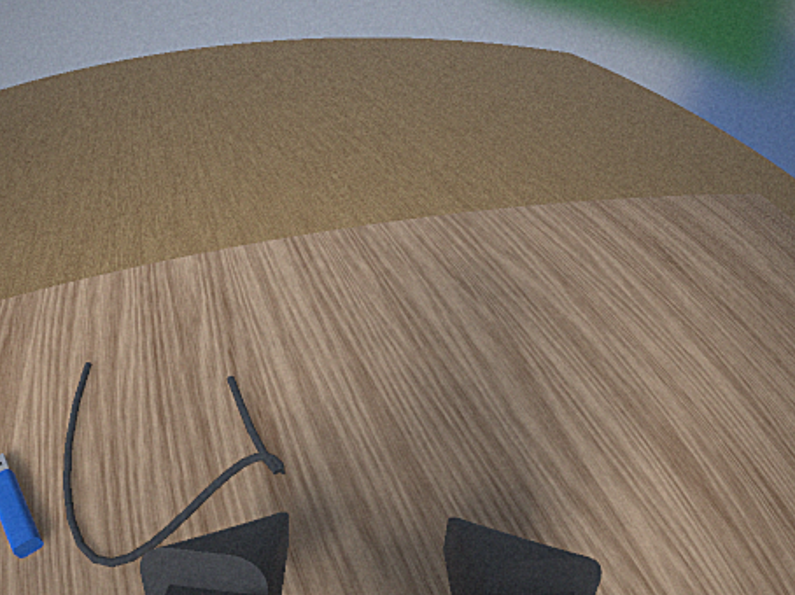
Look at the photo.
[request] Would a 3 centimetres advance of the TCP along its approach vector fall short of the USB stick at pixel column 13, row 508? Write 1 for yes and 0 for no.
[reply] 0
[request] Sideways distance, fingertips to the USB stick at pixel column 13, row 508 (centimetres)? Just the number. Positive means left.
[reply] 14.9
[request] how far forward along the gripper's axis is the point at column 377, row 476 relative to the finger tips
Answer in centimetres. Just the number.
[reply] 5.9
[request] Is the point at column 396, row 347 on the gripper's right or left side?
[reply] right
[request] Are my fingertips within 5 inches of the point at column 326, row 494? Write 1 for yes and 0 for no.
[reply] 1
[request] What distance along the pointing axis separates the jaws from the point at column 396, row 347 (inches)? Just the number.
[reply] 5.0
